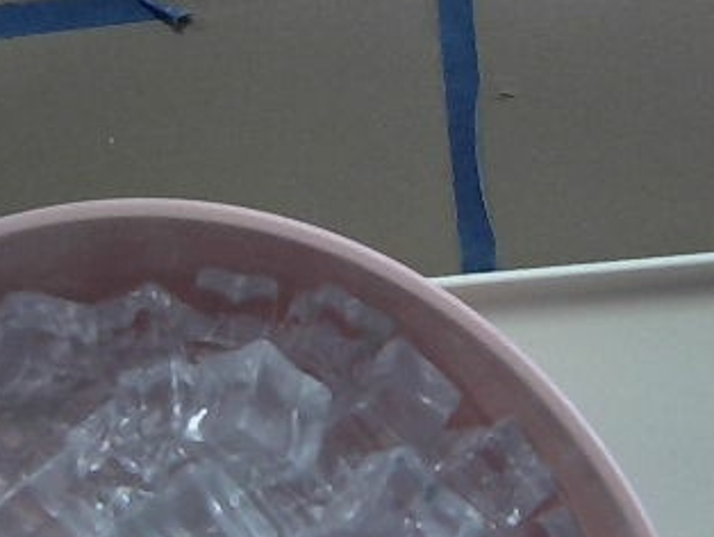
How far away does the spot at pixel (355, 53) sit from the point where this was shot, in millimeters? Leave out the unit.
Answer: 290
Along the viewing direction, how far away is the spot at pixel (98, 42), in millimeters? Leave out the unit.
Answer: 298
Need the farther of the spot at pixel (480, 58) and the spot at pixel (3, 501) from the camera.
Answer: spot at pixel (480, 58)
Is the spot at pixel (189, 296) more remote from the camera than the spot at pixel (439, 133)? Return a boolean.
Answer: False
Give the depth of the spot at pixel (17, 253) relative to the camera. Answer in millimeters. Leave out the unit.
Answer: 213
